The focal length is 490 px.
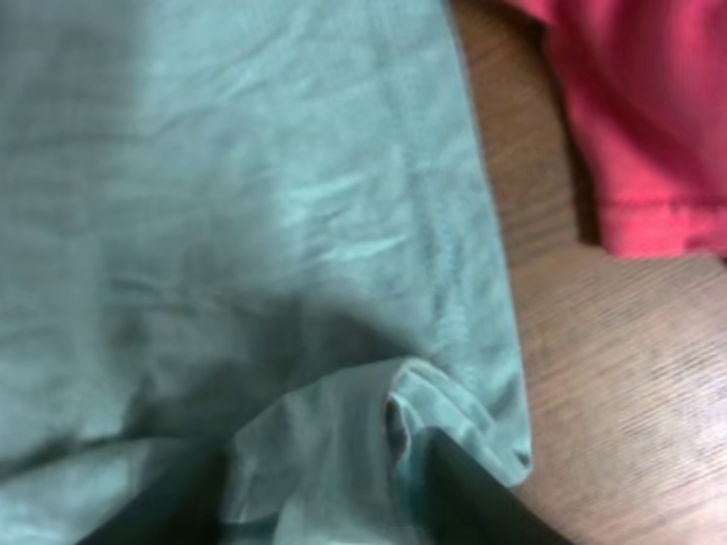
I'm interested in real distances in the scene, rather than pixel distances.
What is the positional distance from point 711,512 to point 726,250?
0.077 meters

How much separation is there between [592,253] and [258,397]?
10.9cm

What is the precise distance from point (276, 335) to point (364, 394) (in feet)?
0.154

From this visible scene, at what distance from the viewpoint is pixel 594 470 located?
0.150 metres

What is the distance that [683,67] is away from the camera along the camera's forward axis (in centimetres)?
10.9

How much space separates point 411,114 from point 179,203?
77 millimetres

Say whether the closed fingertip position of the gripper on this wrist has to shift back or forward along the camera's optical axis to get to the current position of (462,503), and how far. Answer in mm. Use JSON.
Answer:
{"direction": "back", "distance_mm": 18}

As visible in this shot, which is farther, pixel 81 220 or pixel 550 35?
pixel 81 220

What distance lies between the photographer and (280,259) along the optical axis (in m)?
0.151

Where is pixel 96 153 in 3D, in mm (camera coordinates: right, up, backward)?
(-88, 39, -154)

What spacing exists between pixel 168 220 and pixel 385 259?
70 mm

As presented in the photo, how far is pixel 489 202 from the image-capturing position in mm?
146

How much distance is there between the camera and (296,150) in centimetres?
14.8

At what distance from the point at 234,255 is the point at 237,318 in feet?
0.067

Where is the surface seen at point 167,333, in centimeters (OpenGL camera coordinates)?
(-6.4, -2.0, -15.6)

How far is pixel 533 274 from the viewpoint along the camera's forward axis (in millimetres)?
147

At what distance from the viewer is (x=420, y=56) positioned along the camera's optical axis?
14.3 centimetres

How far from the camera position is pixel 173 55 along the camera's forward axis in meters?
0.149

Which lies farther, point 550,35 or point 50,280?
point 50,280

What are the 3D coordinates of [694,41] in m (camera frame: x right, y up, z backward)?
(0.067, 0.047, -0.106)

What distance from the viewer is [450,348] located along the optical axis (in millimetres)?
149

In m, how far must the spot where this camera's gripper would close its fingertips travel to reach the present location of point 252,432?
0.053

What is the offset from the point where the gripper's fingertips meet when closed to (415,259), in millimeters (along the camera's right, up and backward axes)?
(23, 38, -54)

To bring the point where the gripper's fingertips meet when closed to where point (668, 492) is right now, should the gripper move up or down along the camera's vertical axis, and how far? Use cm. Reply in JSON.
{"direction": "down", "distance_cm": 2.9}
